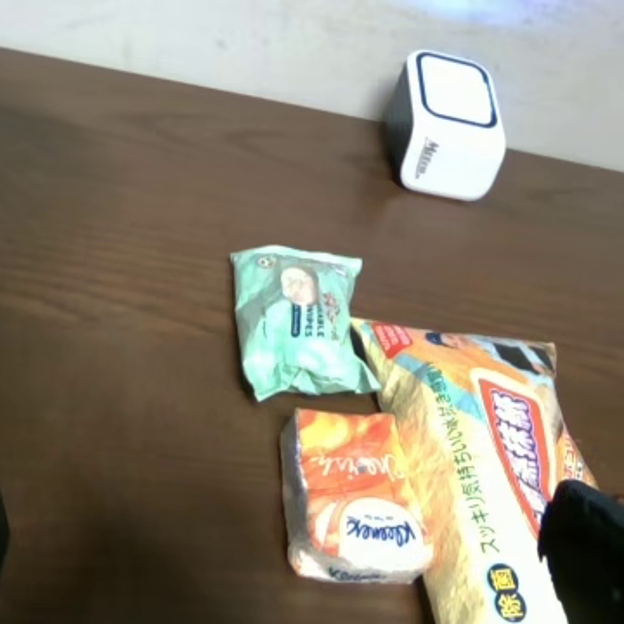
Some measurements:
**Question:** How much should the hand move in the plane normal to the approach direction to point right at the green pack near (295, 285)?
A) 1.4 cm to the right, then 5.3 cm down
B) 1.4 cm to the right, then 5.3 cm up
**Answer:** A)

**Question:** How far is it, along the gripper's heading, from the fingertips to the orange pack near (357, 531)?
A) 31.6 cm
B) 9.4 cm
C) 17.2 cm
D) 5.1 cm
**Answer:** B)

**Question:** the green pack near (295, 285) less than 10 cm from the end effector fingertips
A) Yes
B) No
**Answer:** B)

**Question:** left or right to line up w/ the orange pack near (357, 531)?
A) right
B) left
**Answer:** A)

